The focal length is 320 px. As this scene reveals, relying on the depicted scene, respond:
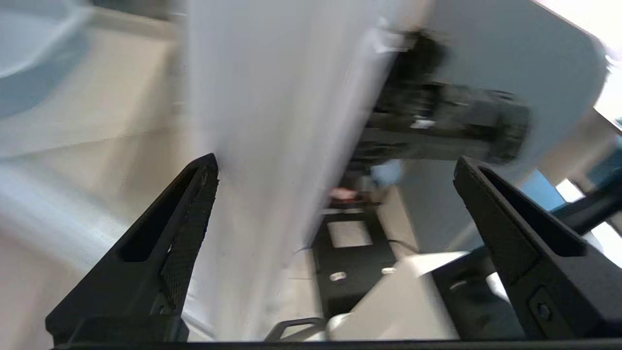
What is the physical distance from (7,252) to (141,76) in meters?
0.39

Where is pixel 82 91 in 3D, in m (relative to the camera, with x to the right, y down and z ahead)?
(-0.400, -0.149, 0.545)

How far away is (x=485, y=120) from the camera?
48.8 cm

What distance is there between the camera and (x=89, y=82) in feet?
1.85

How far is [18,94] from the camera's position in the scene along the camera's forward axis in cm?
45.0

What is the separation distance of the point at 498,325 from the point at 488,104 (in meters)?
0.36

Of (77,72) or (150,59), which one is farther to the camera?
(150,59)

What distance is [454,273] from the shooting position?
23.2 cm

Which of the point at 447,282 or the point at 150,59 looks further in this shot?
the point at 150,59

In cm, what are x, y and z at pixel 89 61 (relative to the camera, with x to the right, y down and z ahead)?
(-43.3, -22.4, 60.7)

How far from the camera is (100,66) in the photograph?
0.60 meters

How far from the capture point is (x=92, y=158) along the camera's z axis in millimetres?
442

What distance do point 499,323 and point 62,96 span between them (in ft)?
2.20

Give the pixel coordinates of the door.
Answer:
(262,122)

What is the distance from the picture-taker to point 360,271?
510mm

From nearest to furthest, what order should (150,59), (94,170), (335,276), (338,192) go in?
1. (94,170)
2. (335,276)
3. (338,192)
4. (150,59)

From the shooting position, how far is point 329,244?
53.2 centimetres

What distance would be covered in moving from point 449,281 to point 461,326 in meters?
0.03
